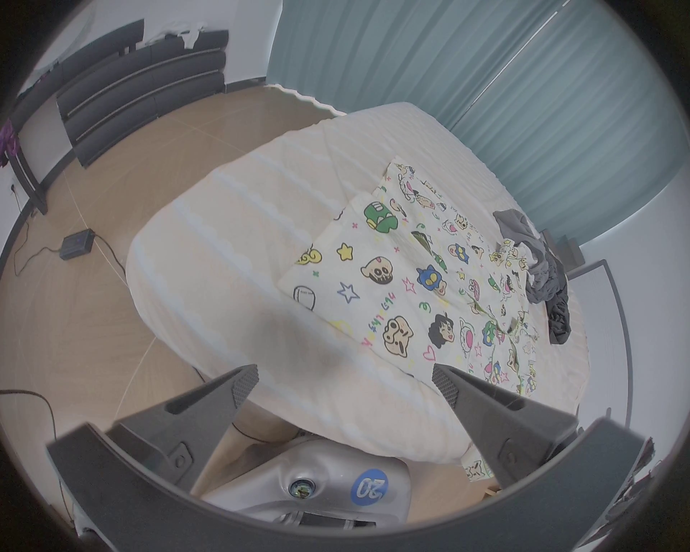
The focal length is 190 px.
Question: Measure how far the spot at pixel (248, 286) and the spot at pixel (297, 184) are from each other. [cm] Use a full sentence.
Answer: The actual distance between the spot at pixel (248, 286) and the spot at pixel (297, 184) is close to 17.2 cm.

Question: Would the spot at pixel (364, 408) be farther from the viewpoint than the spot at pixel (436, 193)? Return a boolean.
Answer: false

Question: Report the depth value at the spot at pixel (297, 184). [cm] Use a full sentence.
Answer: The camera is separated from the spot at pixel (297, 184) by 26.1 cm.

